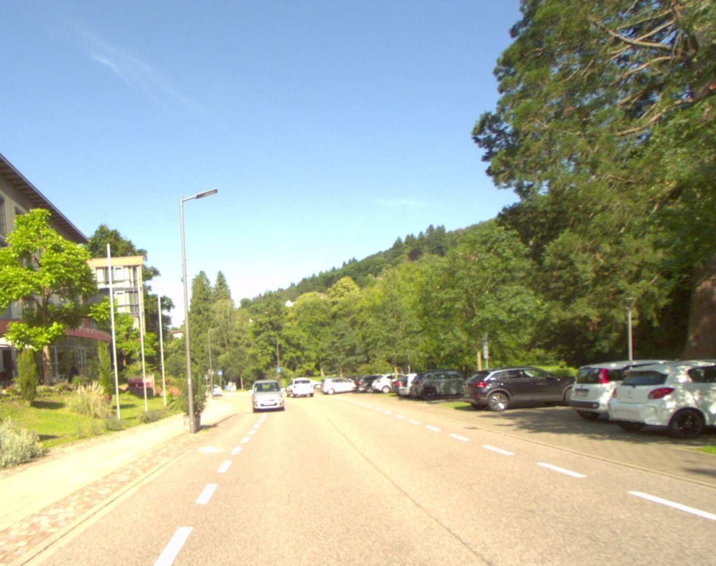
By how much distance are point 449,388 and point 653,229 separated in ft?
61.1

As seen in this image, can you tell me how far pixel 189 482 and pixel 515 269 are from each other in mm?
19332

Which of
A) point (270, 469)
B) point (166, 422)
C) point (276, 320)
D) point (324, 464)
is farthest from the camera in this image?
point (276, 320)

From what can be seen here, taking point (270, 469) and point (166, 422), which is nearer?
point (270, 469)

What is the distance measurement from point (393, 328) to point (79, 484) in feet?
101

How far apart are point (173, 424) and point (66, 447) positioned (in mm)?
7341

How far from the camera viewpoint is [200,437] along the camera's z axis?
13291 mm

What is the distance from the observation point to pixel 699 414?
35.3ft

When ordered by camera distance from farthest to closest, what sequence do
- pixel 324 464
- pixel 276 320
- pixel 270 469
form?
1. pixel 276 320
2. pixel 324 464
3. pixel 270 469

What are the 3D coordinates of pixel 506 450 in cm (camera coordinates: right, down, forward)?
(298, 353, 1075)

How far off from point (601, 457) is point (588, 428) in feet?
13.8

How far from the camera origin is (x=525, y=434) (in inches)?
514

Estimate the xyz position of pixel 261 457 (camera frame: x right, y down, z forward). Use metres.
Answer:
(-2.00, 3.59, 9.51)

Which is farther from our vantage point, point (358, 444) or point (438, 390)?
point (438, 390)

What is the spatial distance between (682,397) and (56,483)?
11722 millimetres

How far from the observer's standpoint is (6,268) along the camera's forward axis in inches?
740

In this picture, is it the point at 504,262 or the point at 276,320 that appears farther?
the point at 276,320

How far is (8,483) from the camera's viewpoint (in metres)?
6.55

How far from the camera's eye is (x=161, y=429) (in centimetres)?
1552

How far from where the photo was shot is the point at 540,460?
954 cm

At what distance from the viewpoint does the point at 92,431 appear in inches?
540

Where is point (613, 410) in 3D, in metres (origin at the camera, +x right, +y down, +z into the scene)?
(5.35, 2.88, 11.96)

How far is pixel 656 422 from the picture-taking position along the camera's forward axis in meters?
10.8
